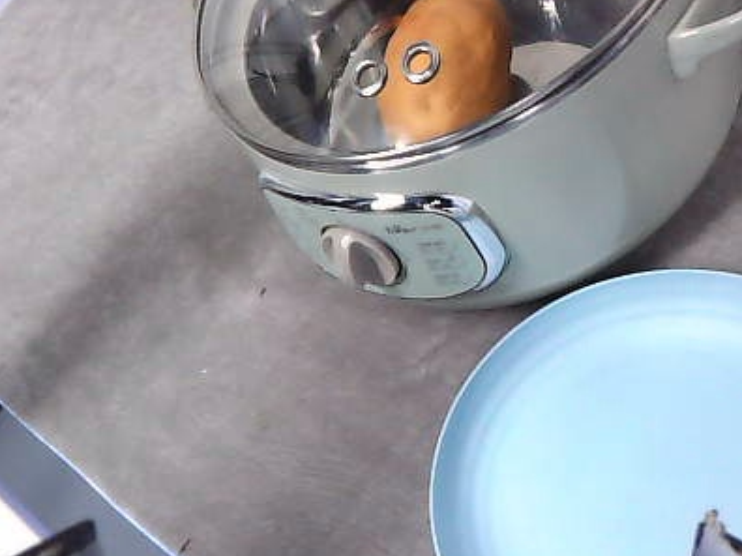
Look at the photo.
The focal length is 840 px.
Looking at the lid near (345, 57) and the orange-brown potato, the one lying farther from the gripper's fingertips is the lid.
to line up with the gripper, the plate near (658, 397) should go in the frame to the left.
Looking at the image, the plate near (658, 397) is positioned relative to the orange-brown potato in this vertical direction: down.
